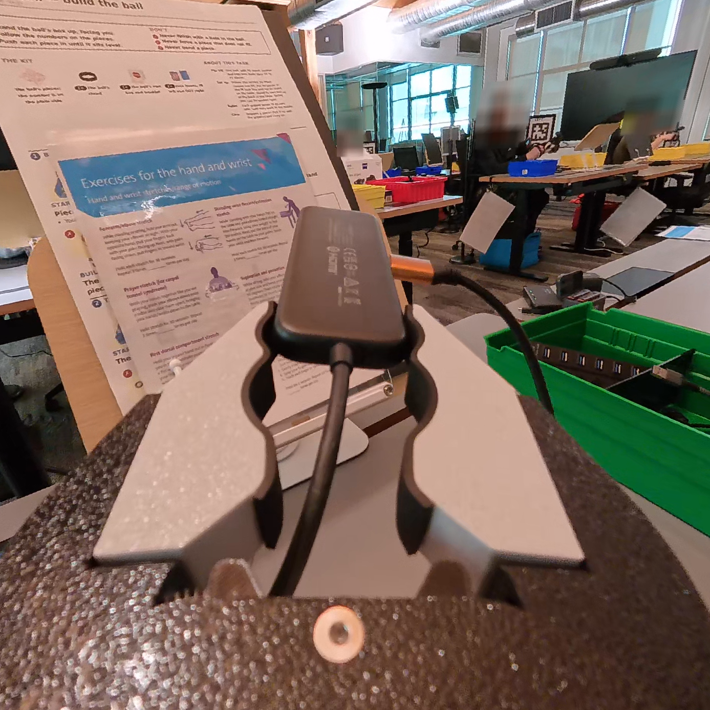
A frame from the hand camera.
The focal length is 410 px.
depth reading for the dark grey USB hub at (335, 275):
14.0 cm
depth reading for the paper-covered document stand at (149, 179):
35.6 cm
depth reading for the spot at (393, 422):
55.4 cm
